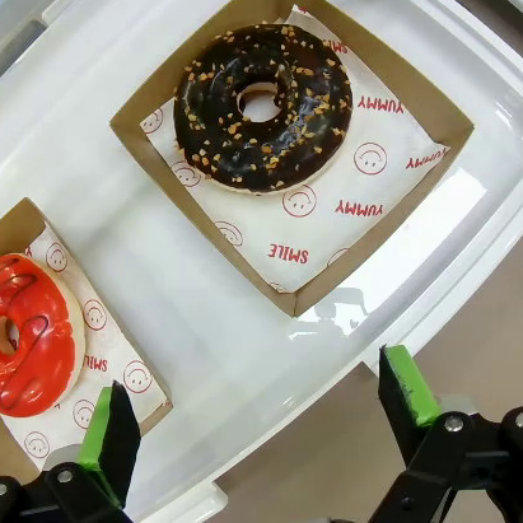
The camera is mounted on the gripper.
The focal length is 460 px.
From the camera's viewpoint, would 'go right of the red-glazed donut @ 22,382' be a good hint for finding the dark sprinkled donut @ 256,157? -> yes
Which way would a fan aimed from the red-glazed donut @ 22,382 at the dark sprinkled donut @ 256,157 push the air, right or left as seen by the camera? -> right
